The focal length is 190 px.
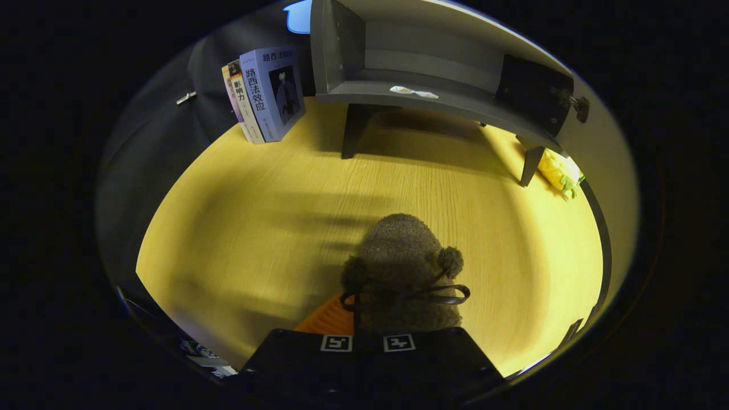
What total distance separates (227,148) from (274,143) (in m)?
0.137

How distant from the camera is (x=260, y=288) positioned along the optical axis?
165mm

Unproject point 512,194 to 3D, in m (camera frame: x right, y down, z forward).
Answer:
(0.258, -0.038, 0.264)

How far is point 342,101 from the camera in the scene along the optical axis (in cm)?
16.6

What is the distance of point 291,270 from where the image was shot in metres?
0.181

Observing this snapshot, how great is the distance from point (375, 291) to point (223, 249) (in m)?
0.204

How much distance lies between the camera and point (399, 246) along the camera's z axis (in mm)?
140

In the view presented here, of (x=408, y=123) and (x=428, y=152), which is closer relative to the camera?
(x=428, y=152)

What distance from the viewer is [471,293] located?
176mm

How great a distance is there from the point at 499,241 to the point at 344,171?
0.252 meters

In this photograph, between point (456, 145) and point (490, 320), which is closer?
point (490, 320)

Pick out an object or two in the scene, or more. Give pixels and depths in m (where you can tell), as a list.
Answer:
- fuzzy brown shoe (401, 268): 0.125 m
- yellow plush toy (561, 171)
- small white scrap (409, 91): 0.175 m
- bow (407, 295): 0.108 m

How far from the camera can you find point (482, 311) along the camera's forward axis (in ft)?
0.531

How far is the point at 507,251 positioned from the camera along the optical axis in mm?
206

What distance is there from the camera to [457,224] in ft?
0.741

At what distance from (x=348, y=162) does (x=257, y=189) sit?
5.74 inches

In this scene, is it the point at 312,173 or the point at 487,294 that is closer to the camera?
the point at 487,294

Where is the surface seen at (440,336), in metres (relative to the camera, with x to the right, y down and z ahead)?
(0.034, 0.069, 0.066)
